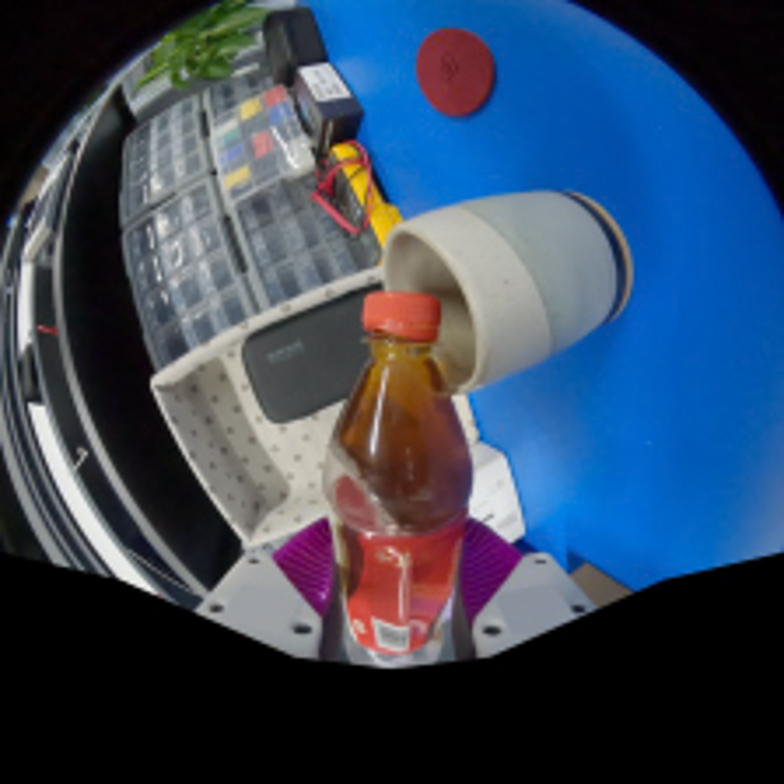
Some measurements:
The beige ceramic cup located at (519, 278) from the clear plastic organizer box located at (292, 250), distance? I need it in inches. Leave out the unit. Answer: 14.6
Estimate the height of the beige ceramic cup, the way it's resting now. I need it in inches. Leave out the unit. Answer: 4.1
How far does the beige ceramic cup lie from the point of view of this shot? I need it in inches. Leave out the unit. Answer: 3.5
